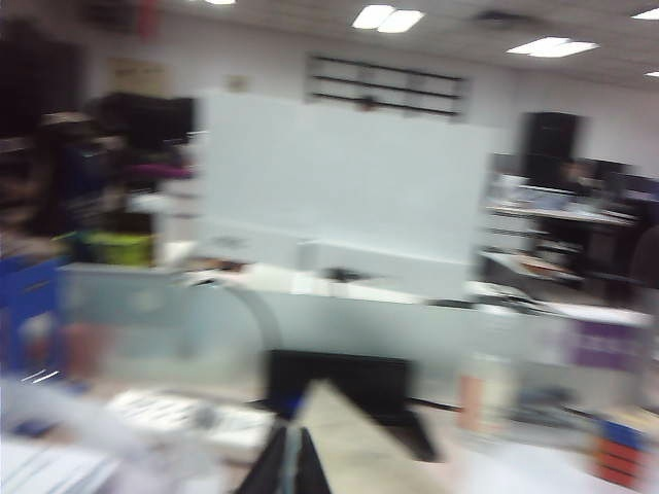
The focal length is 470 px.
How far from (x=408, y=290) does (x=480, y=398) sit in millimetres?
273

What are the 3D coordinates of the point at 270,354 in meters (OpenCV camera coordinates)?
(-0.105, 0.165, 0.723)

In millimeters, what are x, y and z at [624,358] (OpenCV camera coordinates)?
(466, 180, 765)

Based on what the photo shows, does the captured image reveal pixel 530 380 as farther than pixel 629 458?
Yes

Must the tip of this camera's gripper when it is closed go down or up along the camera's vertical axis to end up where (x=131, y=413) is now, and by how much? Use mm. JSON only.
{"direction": "down", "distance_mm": 160}

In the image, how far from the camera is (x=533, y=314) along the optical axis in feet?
2.445

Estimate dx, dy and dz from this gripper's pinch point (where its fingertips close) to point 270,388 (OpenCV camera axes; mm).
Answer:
(-94, 175, 616)

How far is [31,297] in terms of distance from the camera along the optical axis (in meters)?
0.576

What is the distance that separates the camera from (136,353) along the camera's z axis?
744 mm

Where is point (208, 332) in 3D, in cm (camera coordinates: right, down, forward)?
(-20.4, 13.3, 73.7)

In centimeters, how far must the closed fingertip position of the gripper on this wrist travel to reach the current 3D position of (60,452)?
43.7

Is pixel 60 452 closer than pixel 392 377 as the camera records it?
Yes

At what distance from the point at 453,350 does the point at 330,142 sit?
426 millimetres

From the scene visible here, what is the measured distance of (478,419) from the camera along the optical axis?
664mm

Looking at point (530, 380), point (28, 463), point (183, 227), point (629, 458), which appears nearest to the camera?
point (28, 463)

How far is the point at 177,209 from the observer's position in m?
1.011

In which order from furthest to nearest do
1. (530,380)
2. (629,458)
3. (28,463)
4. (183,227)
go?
(183,227) → (530,380) → (629,458) → (28,463)

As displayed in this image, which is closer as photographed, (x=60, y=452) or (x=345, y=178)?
(x=60, y=452)

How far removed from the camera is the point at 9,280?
1.809 ft

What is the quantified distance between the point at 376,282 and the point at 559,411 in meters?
0.370

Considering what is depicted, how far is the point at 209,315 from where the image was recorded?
0.729 metres

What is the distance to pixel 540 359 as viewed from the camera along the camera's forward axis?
764 millimetres

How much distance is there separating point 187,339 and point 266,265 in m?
0.250

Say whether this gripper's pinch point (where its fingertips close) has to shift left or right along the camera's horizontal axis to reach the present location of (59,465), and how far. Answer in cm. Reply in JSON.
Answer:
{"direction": "left", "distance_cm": 23.5}

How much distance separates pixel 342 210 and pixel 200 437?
1.563 feet

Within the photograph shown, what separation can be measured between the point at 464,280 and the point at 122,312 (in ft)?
1.932

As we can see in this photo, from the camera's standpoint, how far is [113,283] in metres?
0.713
